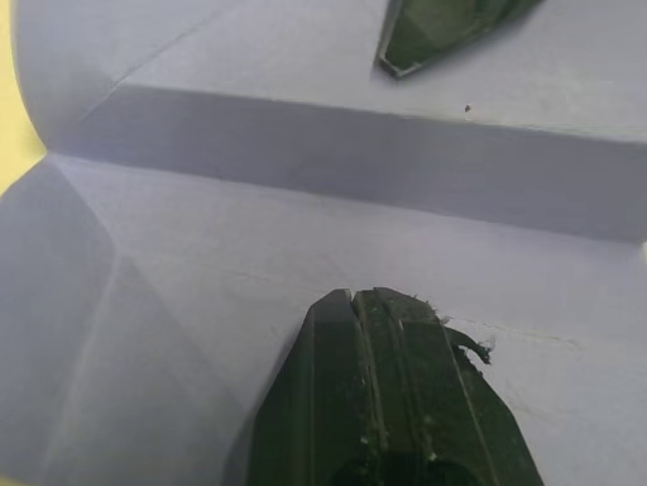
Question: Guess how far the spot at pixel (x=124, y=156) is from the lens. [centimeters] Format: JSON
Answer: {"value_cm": 11.0}

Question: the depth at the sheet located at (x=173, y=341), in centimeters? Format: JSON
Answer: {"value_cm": 9.6}

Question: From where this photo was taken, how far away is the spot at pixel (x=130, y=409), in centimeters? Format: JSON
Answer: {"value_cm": 8.6}

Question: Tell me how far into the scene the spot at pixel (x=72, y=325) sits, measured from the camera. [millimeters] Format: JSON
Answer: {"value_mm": 94}

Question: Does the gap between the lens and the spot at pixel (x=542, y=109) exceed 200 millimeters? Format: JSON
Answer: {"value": false}

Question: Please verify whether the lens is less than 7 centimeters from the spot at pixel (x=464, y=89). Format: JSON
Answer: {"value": false}

